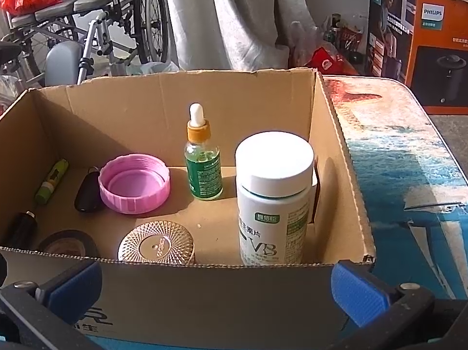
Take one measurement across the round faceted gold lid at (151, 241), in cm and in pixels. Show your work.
Real size ≈ 5.7 cm
Edge pixels: (121, 240), (194, 243)
Size in the image = √((194 − 121)² + (243 − 240)²) = 73 px
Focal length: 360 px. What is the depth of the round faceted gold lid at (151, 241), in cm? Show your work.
Depth = focal length × real size / size in the image = 360 × 5.7 / 73 = 28.1 cm
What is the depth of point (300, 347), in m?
0.23
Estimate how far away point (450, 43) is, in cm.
112.7
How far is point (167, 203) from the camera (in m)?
0.36
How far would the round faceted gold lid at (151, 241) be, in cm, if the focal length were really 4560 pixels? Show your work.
Depth = focal length × real size / size in the image = 4560 × 5.7 / 73 = 356.1 cm
